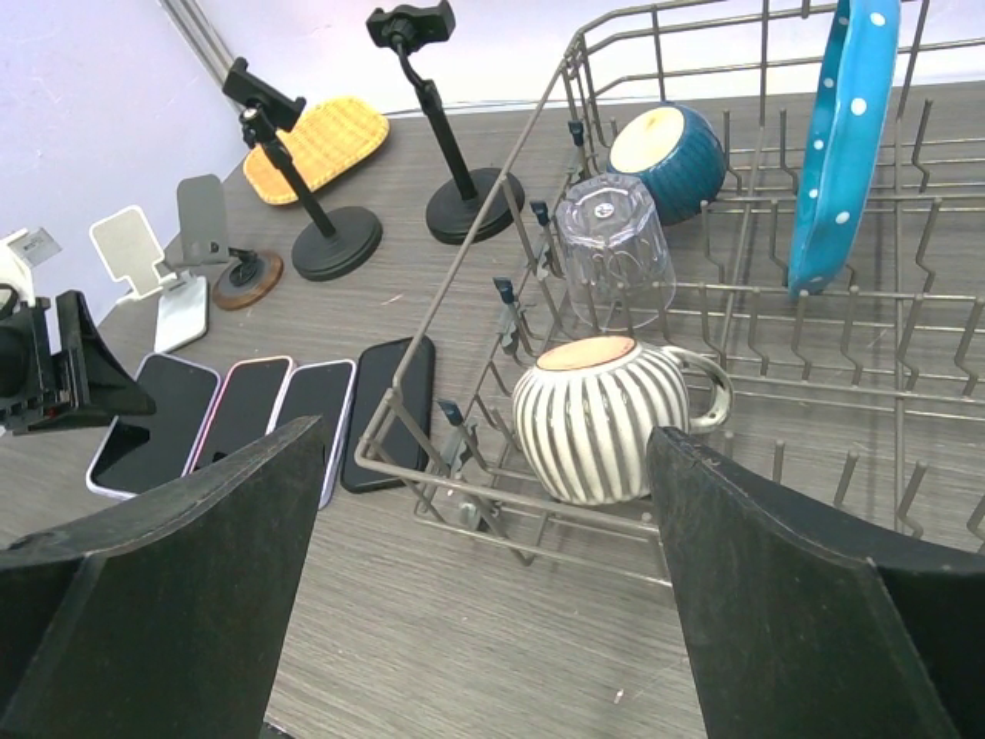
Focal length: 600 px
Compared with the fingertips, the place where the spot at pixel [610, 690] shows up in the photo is lower.
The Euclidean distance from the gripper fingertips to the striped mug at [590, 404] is 6.6 inches.
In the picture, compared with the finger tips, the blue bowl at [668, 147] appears higher.
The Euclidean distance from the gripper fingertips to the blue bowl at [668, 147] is 14.4 inches.
